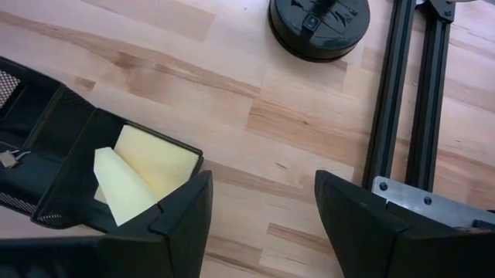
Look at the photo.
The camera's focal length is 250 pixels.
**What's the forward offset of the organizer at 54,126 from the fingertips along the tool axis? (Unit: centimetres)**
About 7.5 cm

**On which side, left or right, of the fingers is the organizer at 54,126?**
Left

